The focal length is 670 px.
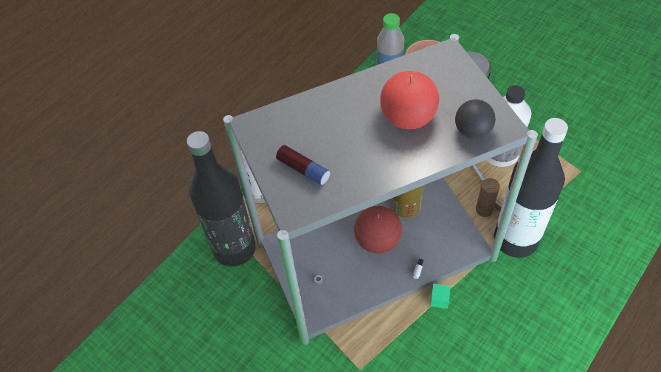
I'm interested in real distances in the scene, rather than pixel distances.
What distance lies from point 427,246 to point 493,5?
0.646 m

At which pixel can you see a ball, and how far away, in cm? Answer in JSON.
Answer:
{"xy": [475, 119], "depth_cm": 82.4}

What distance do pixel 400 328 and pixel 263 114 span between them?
41.8 cm

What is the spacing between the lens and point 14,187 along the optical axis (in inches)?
83.22

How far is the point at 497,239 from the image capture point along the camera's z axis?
3.527ft

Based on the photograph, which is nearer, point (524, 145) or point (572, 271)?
point (524, 145)

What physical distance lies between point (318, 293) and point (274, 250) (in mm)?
111

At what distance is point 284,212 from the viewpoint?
81.3 centimetres

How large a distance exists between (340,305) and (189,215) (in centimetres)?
103.9

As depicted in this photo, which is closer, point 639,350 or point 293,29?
point 639,350

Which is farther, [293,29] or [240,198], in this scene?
[293,29]

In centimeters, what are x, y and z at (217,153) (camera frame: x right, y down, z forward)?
(-36.1, -10.2, 215.0)

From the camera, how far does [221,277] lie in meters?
1.145

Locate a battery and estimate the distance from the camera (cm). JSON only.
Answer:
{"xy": [302, 164], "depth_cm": 82.7}

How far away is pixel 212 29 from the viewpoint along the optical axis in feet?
8.130

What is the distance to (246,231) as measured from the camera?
43.21 inches

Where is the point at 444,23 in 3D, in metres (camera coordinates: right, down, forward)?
(0.248, -0.352, 1.467)

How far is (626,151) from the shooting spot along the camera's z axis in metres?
1.253

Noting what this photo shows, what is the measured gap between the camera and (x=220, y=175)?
98.1 centimetres

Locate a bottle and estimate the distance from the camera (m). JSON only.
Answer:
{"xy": [219, 205], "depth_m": 0.999}
